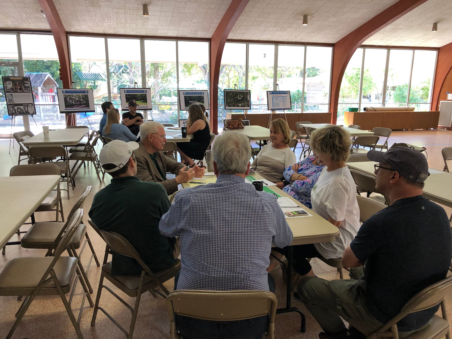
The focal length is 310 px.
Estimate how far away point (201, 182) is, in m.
2.711
